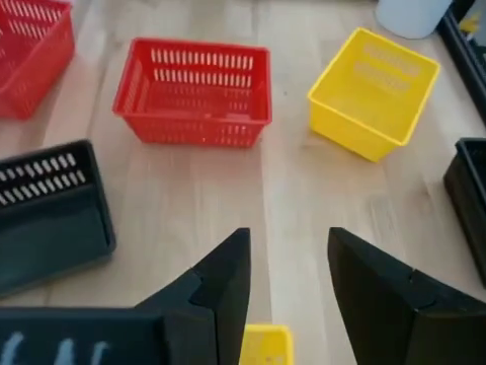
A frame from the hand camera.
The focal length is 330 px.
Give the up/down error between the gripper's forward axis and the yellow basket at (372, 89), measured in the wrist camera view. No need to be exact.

Up 2cm.

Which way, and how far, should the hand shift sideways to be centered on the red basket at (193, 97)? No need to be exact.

Left 9cm.

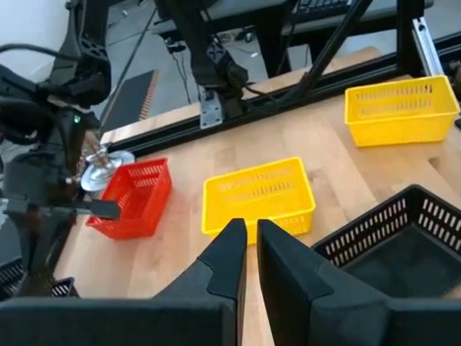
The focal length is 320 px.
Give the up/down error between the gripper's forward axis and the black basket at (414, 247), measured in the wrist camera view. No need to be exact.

Down 15cm.

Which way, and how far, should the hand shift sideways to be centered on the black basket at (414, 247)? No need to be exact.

Right 22cm.

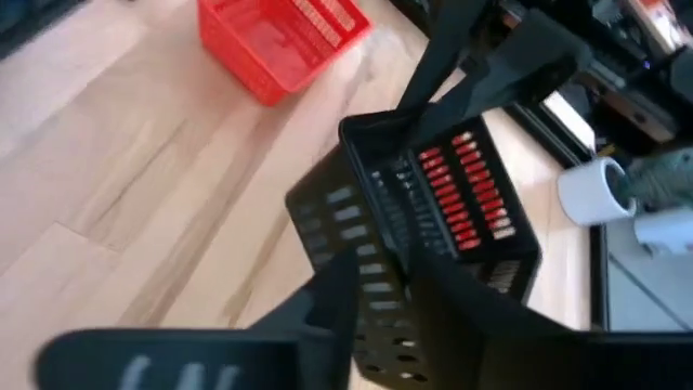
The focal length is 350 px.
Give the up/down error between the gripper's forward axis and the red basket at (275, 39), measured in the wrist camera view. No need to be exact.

Up 8cm.

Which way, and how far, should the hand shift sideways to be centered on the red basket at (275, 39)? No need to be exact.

Left 9cm.

